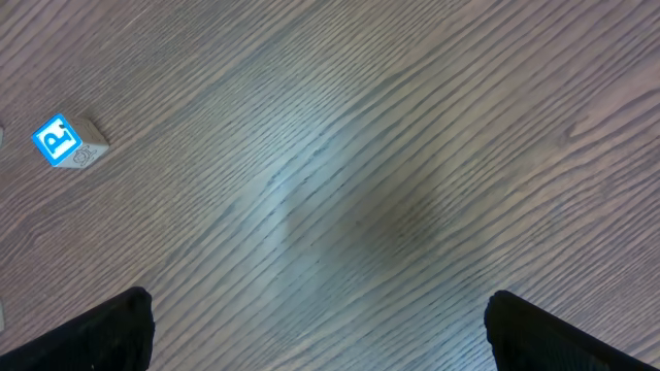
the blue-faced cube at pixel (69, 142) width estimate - 42 mm
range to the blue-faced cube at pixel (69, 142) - 249 mm
